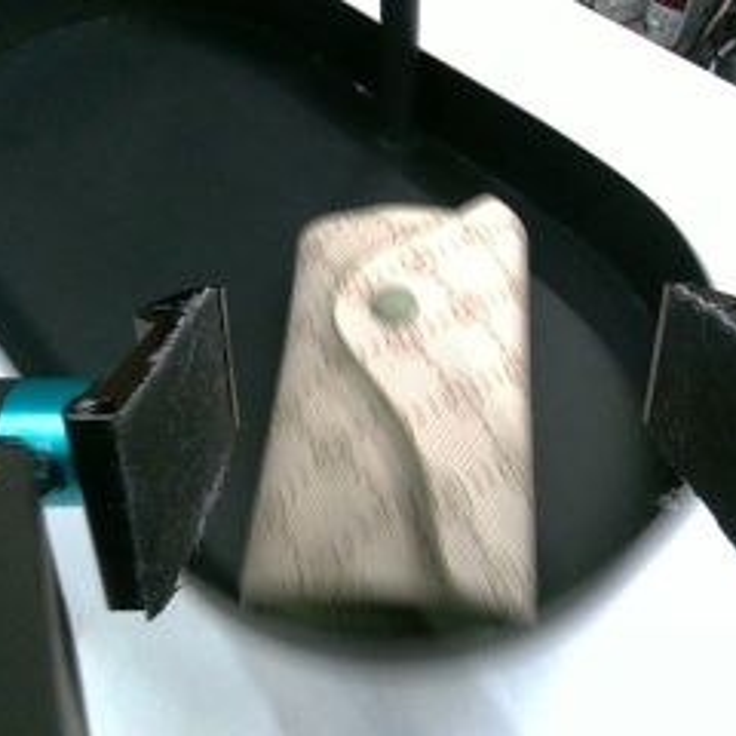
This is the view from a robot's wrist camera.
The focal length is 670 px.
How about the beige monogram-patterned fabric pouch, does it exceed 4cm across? yes
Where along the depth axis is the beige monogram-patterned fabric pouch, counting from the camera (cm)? 12.7
